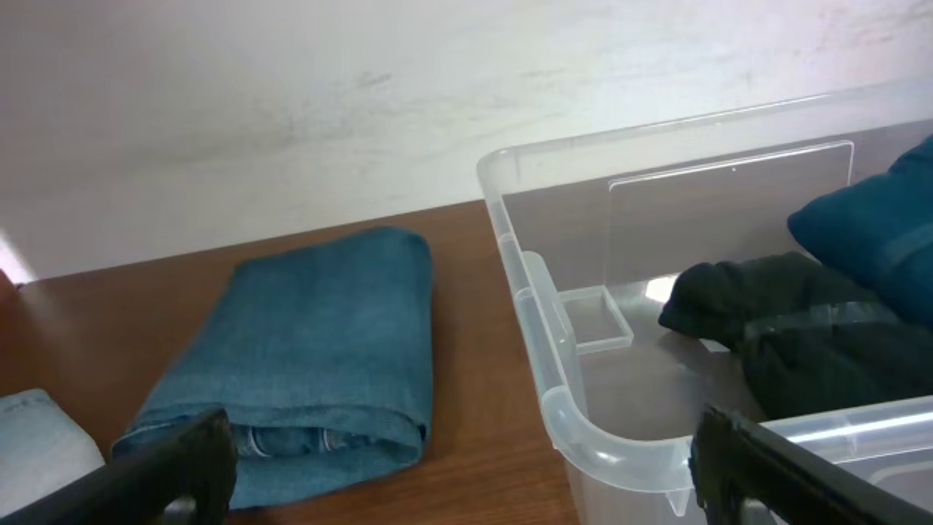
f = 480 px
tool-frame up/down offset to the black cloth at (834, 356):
8.6 centimetres down.
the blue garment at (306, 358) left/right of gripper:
Left.
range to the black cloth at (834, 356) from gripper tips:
25.8 centimetres.
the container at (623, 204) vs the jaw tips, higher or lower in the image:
Higher.
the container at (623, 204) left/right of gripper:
Right.
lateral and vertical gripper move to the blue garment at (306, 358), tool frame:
10.8 centimetres to the left; 12.4 centimetres down.
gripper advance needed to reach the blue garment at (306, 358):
18.6 centimetres.
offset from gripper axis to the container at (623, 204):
12.3 centimetres to the right; 5.0 centimetres down.
